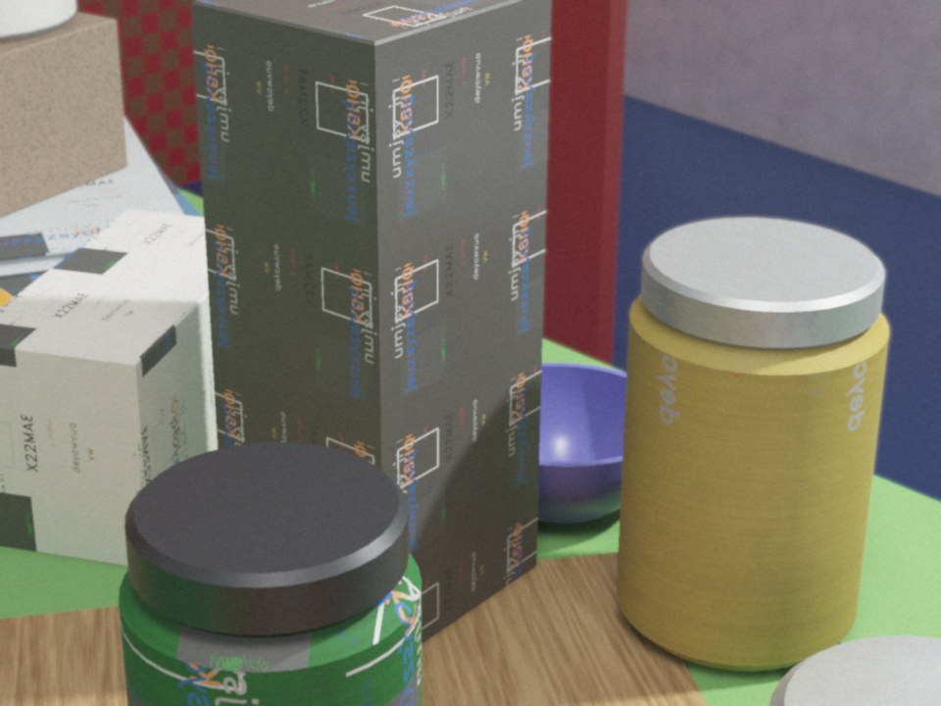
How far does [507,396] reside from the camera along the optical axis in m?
0.57

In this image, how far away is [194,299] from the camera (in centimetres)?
61.9

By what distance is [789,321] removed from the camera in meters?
0.50

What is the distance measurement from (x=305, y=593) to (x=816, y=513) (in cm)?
21.8

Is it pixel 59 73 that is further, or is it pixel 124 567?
pixel 59 73

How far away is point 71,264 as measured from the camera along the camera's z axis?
2.125ft

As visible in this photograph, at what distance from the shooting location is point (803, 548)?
53.2cm

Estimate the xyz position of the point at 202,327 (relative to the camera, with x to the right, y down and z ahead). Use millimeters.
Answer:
(-92, -9, 623)

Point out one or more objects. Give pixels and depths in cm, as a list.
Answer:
- jar [750,440]: 51.5 cm

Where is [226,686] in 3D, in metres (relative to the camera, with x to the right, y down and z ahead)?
(-0.049, 0.067, 0.360)

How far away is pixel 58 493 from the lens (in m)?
0.60

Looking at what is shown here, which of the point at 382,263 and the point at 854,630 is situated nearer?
the point at 382,263

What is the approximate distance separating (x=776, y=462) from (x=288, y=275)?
0.15 meters

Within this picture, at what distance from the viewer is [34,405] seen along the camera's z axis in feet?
1.94

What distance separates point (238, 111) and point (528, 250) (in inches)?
3.95

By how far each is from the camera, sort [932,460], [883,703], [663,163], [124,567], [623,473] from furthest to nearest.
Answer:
[663,163], [932,460], [124,567], [623,473], [883,703]

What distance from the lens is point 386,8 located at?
0.50m

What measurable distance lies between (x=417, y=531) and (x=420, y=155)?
0.12 m
